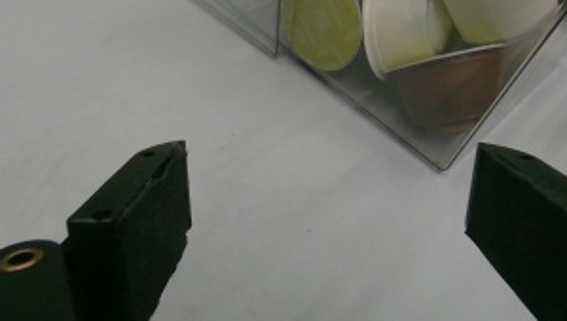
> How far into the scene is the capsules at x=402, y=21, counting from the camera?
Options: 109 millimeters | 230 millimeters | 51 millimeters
230 millimeters
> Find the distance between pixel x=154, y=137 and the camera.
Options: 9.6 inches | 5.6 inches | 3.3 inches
9.6 inches
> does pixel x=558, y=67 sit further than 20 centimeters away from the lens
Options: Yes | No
Yes
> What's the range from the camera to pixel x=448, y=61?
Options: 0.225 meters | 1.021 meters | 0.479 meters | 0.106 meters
0.225 meters
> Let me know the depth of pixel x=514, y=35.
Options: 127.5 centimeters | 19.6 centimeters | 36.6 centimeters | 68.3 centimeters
19.6 centimeters
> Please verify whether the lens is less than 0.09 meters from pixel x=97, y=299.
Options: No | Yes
Yes
